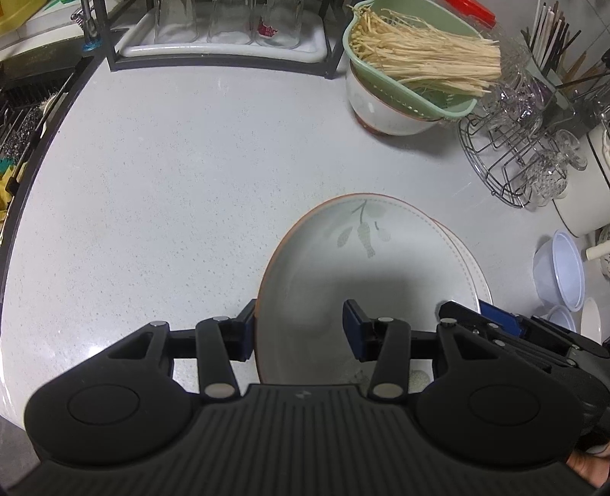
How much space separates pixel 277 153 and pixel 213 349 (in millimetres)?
209

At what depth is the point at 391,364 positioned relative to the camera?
0.07 metres

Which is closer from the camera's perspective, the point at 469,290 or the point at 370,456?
the point at 370,456

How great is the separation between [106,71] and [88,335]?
0.31m

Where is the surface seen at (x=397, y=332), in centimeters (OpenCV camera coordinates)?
(3.3, 3.3, 9.5)

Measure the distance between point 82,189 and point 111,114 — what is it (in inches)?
3.62

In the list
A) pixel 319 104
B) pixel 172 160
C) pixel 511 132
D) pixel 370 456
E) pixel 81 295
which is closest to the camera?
pixel 370 456

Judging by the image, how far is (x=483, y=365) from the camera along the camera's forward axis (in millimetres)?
63

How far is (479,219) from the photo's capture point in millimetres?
297

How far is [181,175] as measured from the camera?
226mm

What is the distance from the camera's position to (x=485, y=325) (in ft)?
0.53

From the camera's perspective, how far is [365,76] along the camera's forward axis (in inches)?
8.65

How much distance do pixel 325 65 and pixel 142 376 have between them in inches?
13.82

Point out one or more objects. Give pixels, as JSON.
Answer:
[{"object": "glass drying tray", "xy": [190, 49]}, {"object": "wire glass rack", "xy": [522, 152]}]

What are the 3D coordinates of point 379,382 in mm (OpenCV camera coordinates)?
(19, 36, 65)

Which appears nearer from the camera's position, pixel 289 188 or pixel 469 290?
pixel 469 290

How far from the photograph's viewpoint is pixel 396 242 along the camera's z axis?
20.1 centimetres

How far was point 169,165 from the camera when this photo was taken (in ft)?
0.74
